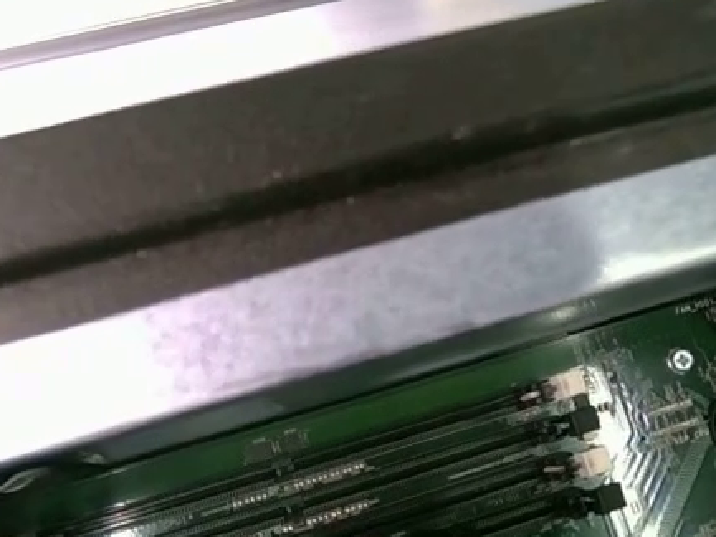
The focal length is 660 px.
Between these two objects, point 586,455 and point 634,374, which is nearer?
point 586,455

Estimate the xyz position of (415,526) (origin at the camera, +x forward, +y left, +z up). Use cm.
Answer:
(17.2, -1.6, -6.9)

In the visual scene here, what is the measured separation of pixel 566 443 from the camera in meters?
0.17

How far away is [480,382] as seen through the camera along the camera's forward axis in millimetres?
183

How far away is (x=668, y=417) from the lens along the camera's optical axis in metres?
0.18

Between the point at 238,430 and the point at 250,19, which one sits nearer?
the point at 238,430

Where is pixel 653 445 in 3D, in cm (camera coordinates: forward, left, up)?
(17.9, -8.5, -5.1)

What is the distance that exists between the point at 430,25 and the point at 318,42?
41 mm

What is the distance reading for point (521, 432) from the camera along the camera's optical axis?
0.18 metres

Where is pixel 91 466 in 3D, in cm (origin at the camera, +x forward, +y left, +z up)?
(17.8, 7.1, -5.3)

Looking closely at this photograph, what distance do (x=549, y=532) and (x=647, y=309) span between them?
0.07 meters

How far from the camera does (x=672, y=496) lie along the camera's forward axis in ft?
0.58

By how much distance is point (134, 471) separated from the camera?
17.8cm

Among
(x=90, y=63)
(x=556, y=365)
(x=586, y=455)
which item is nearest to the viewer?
(x=586, y=455)

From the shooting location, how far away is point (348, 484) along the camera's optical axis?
17.6 centimetres

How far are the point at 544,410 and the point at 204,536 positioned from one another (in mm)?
97

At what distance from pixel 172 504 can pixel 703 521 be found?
0.15m

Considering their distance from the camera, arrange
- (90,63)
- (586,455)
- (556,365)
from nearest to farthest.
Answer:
(586,455), (556,365), (90,63)

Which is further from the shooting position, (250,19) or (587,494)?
(250,19)

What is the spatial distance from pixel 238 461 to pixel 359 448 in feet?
0.11

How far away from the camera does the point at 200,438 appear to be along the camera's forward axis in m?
0.18

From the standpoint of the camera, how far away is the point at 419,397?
182mm
